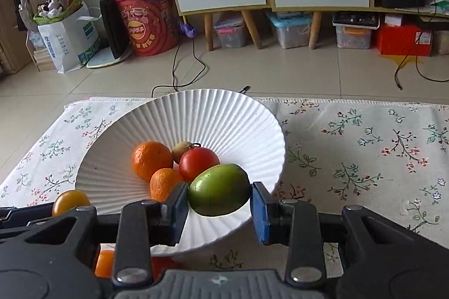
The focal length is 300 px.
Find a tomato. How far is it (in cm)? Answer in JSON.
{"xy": [197, 159], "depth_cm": 26.5}
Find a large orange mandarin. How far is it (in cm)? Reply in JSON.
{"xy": [151, 156], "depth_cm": 27.6}
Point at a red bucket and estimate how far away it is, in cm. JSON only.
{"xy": [151, 23], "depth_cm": 128.3}
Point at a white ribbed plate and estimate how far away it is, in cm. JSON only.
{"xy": [231, 123], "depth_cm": 31.3}
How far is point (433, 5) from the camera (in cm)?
80.0
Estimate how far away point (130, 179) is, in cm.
29.3
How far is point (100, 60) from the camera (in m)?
1.448
